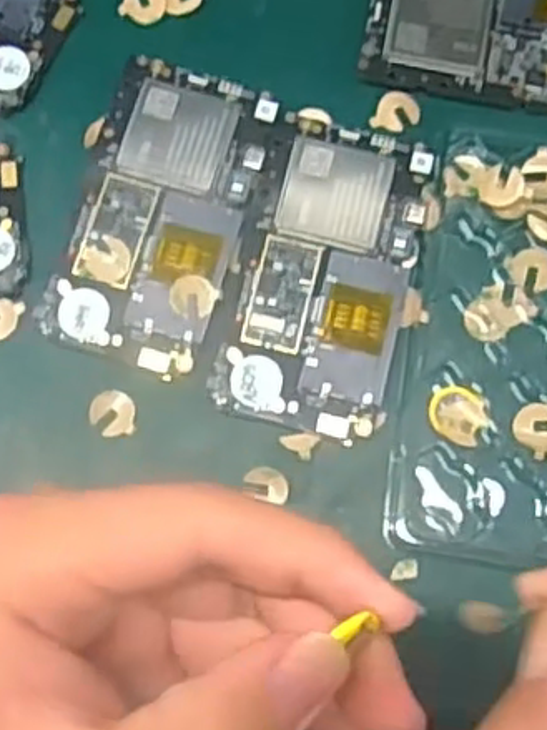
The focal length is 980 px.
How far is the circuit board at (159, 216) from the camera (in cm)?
39.5
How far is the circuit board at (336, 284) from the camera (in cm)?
38.7
